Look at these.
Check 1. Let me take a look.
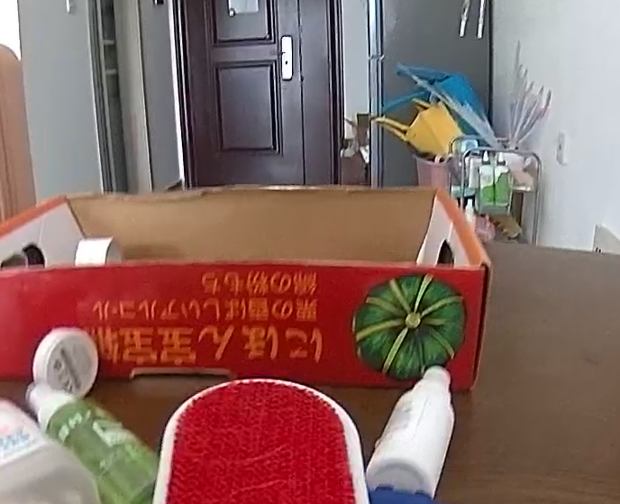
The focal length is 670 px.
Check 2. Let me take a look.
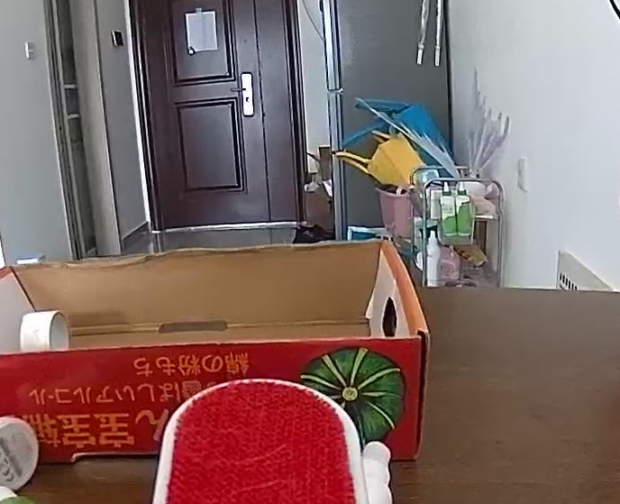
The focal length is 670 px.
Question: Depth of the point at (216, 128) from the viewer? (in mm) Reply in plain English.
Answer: About 4855mm.

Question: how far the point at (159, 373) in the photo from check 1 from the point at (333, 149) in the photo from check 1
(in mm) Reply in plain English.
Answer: Approximately 4601mm.

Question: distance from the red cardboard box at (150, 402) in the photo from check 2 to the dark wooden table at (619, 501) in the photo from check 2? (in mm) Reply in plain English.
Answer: ~250mm

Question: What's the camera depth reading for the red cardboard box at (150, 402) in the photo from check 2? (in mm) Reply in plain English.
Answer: About 336mm from the camera.

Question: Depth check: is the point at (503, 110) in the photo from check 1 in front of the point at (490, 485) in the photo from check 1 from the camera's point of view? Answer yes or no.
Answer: No

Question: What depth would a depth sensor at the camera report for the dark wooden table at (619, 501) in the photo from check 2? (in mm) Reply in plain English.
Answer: That's 299mm.

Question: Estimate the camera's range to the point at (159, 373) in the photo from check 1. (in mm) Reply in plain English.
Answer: Approximately 378mm.

